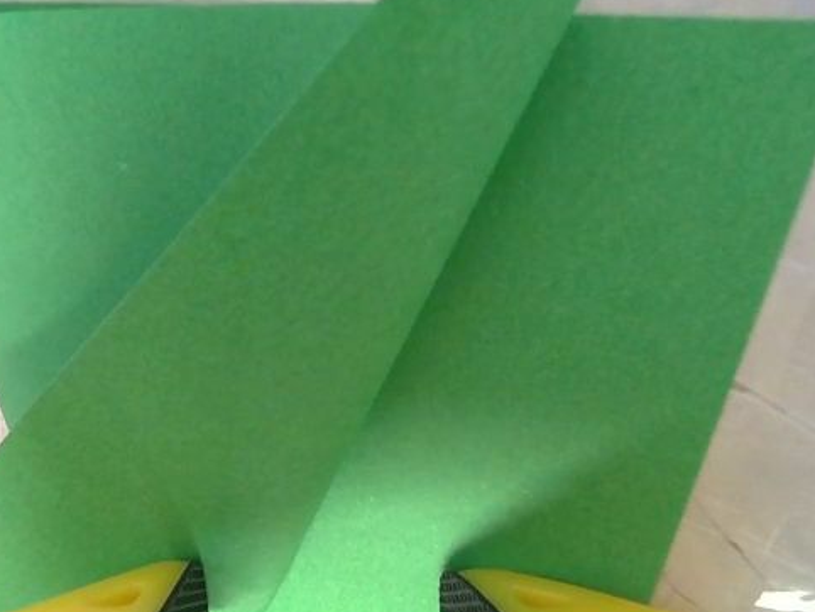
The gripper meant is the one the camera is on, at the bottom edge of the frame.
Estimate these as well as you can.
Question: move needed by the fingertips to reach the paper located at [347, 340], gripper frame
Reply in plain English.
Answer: The paper located at [347, 340] is 0.1 centimetres right, 4.0 centimetres up and 0.2 centimetres back.

